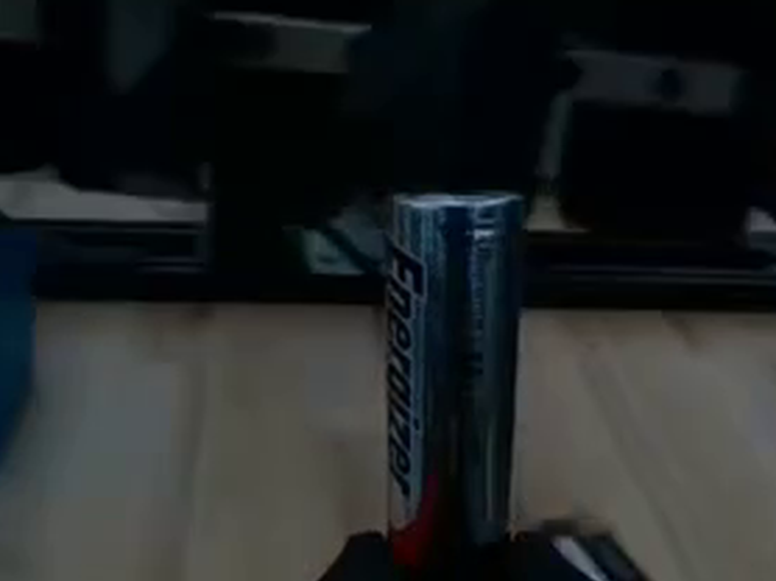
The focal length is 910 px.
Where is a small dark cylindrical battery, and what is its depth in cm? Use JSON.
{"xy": [456, 233], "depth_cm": 8.7}
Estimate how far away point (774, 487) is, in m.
0.431
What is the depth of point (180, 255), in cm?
55.5
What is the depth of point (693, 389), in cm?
49.8
